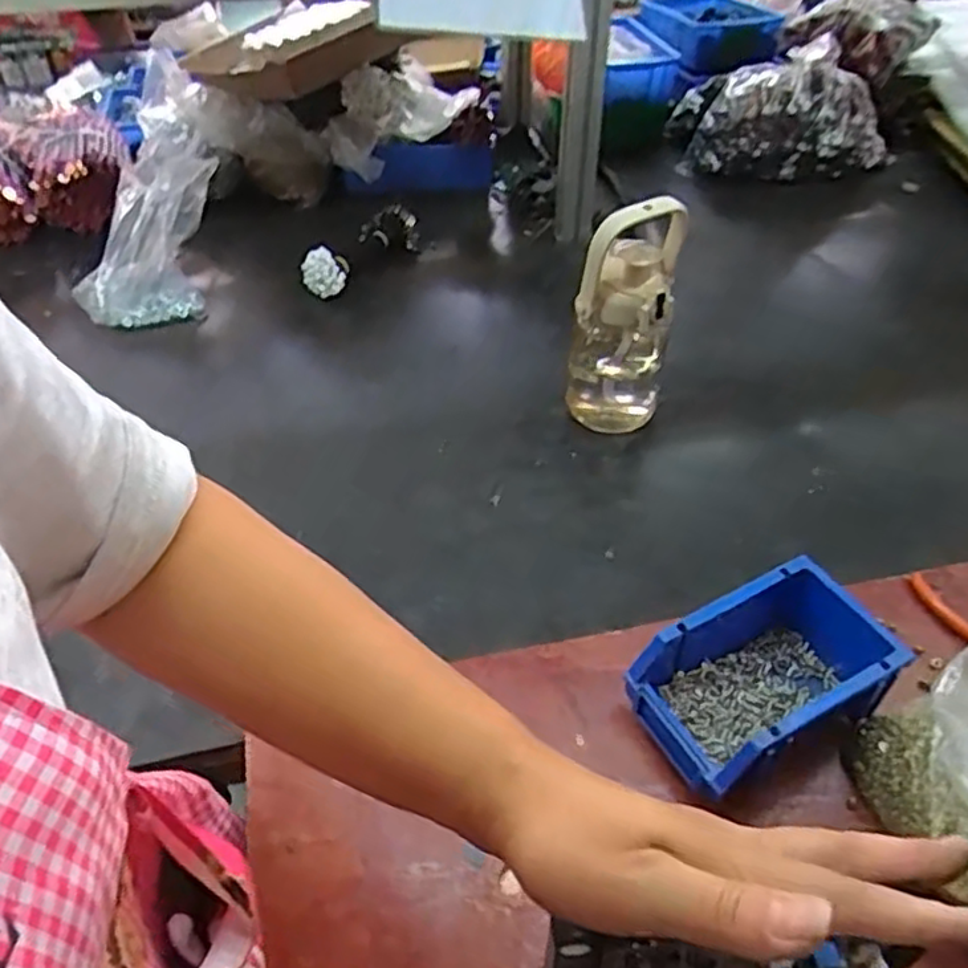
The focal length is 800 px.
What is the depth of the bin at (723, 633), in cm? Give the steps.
Edge pixels: (649, 736), (866, 610)
Physical size ≈ 17.4 cm
Size in the image = sqrt((866 - 649)^2 + (736 - 610)^2) = 251 px
Depth = focal length * physical size / size in the image = 800 * 17.4 / 251 = 55.5 cm
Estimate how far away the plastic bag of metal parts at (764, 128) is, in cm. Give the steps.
Edge pixels: (667, 131), (876, 111)
Physical size ≈ 32.9 cm
Size in the image = sqrt((876 - 667)^2 + (131 - 111)^2) = 210 px
Depth = focal length * physical size / size in the image = 800 * 32.9 / 210 = 125.3 cm
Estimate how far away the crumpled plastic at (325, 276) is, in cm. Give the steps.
Edge pixels: (302, 260), (345, 287)
Physical size ≈ 6.5 cm
Size in the image = sqrt((345 - 302)^2 + (287 - 260)^2) = 51 px
Depth = focal length * physical size / size in the image = 800 * 6.5 / 51 = 102.0 cm
